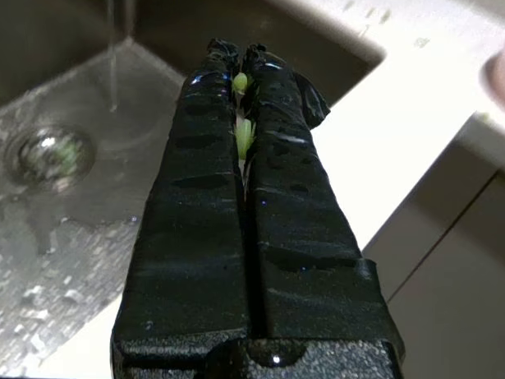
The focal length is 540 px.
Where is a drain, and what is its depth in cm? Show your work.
Pixel: (52, 150)
Opposite edges: (8, 151), (92, 162)
Size in the image = √((92 − 8)² + (162 − 151)²) = 85 px
True size ≈ 11.2 cm
Distance from the camera = focal length × true size ÷ size in the image = 540 × 11.2 ÷ 85 = 71.2 cm
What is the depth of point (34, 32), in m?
0.723
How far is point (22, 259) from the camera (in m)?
0.610
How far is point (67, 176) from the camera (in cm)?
69.8
